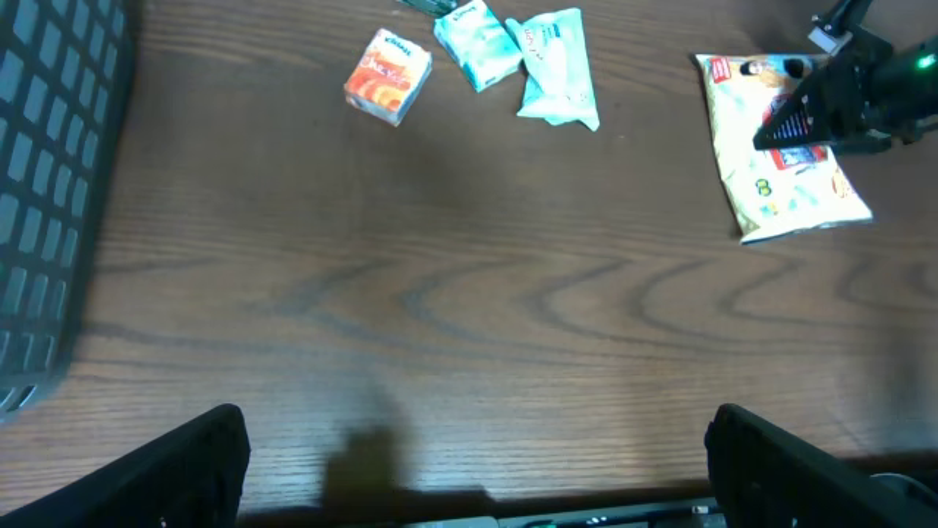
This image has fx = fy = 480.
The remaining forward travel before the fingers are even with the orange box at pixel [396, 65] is 39 cm.
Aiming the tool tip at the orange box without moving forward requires 7 cm to the left and 5 cm up.
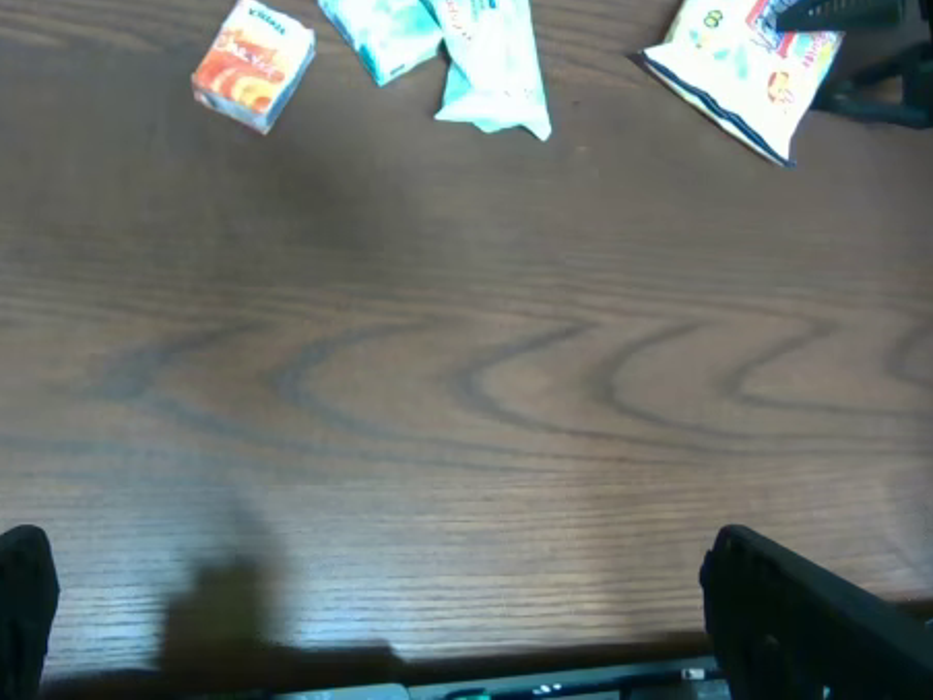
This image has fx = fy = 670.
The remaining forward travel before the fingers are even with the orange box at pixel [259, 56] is 38 cm.
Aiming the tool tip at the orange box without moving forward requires 7 cm to the left and 4 cm up.
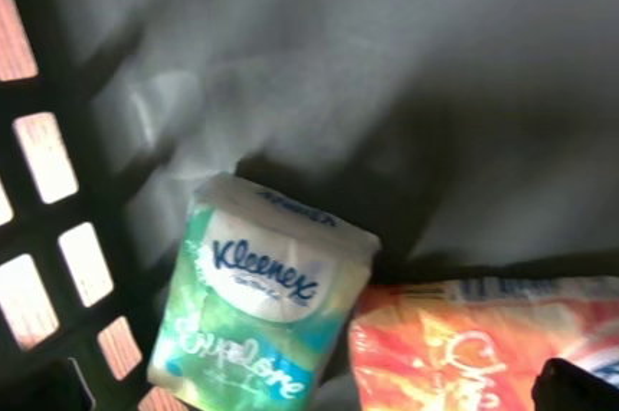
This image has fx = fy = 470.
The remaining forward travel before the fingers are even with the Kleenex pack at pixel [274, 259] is 4 cm.
